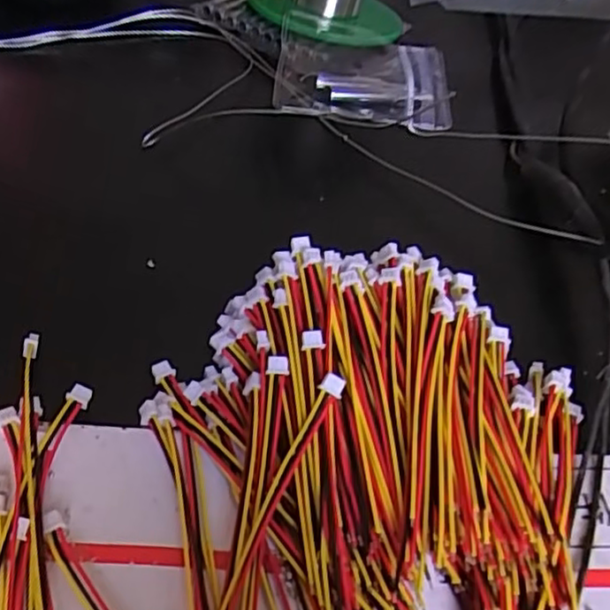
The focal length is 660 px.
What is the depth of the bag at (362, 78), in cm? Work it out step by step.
Opposite edges: (276, 70), (449, 94)
Actual size ≈ 6.8 cm
Apparent size = √((449 − 276)² + (94 − 70)²) = 175 px
Distance from the camera = focal length × actual size / apparent size = 660 × 6.8 / 175 = 25.6 cm
